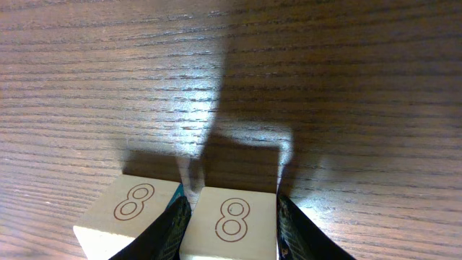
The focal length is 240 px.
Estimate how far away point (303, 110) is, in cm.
7.5
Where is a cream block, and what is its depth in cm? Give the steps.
Position in the image: (229, 233)
Edge pixels: (189, 223), (276, 223)
Apparent span = 276 - 189 = 87 px
Physical span ≈ 3.0 cm
Depth = focal length * physical span / apparent span = 240 * 3.0 / 87 = 8.3 cm
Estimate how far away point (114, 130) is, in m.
0.10
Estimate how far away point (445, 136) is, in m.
0.07
